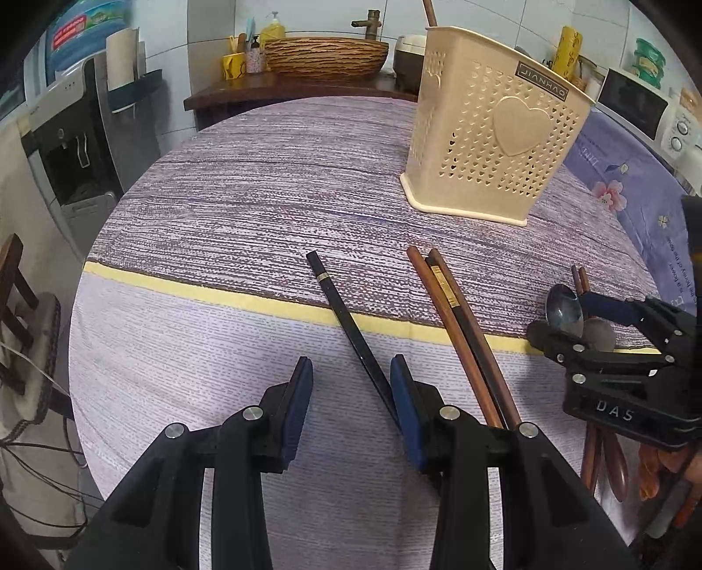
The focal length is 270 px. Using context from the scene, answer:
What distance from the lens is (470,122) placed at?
148 millimetres

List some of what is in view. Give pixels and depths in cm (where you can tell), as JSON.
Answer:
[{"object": "lone black chopstick", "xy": [346, 324], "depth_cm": 14.4}, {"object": "round table", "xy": [246, 210], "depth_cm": 19.3}, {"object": "brown stick", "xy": [429, 13]}]

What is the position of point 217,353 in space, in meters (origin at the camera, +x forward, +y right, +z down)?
(0.128, -0.071, 0.031)

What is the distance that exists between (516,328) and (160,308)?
0.231m

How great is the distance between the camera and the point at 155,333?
0.128 m

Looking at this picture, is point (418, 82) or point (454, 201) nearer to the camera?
point (454, 201)

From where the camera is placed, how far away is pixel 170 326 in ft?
0.433

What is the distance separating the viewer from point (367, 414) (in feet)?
0.390

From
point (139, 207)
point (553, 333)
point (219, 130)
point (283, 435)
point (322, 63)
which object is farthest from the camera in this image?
point (322, 63)

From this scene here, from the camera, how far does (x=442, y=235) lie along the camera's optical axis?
20.0 cm

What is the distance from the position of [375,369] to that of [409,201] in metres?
0.153

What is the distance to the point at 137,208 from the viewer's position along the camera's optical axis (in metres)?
0.190

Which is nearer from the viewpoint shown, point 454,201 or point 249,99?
point 454,201

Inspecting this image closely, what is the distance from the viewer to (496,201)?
0.680 ft

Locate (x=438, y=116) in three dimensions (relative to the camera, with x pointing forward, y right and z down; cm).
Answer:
(15.0, 6.0, -12.3)

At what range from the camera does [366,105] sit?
0.407 metres

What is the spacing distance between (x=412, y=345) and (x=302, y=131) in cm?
30.2

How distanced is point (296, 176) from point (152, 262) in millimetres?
148
